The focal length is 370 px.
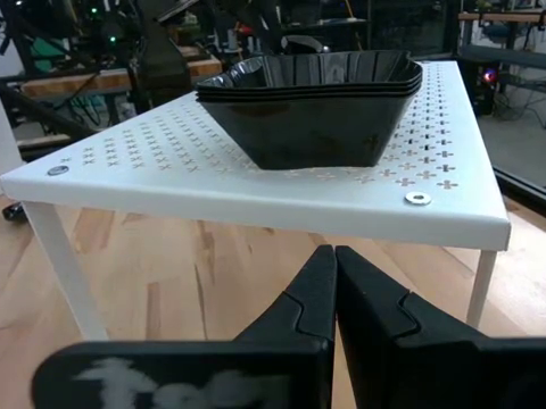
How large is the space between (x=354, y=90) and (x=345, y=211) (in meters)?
0.04

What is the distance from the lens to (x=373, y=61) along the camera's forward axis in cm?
19.4

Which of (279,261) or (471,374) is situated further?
(279,261)

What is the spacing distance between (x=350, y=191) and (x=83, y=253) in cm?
35.7

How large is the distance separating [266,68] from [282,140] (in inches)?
3.28

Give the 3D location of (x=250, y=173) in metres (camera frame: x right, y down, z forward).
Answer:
(-0.009, -0.014, 0.168)

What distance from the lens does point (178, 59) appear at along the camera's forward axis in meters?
0.64

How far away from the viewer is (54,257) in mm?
225

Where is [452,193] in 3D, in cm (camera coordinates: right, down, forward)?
(6.7, -0.4, 13.2)

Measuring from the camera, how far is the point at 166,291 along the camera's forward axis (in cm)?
33.9

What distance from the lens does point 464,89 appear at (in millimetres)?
259

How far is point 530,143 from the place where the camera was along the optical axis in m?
2.66

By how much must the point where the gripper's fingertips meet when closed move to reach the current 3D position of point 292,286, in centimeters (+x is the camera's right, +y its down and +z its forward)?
(-1.6, -0.1, -3.0)

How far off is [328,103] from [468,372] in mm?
110

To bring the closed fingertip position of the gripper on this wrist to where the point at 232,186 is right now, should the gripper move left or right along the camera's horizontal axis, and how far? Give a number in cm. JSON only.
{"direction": "left", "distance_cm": 3.7}

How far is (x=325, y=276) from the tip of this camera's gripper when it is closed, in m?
0.03

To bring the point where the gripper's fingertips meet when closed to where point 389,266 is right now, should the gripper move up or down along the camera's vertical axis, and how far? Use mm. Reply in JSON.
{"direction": "down", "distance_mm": 38}

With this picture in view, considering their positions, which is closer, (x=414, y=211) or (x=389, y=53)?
(x=414, y=211)

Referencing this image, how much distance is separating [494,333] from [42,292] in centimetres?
38.7

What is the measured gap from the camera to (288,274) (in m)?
0.34

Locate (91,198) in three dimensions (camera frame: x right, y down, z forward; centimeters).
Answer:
(-8.4, -0.3, 17.9)

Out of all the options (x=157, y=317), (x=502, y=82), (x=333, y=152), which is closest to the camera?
(x=333, y=152)

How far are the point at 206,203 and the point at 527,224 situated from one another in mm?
358

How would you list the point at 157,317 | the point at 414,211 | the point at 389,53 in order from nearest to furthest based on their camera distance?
the point at 414,211 → the point at 389,53 → the point at 157,317

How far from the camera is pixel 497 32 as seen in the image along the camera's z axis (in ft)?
10.82

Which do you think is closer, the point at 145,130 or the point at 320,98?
the point at 320,98

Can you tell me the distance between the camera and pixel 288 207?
142 millimetres
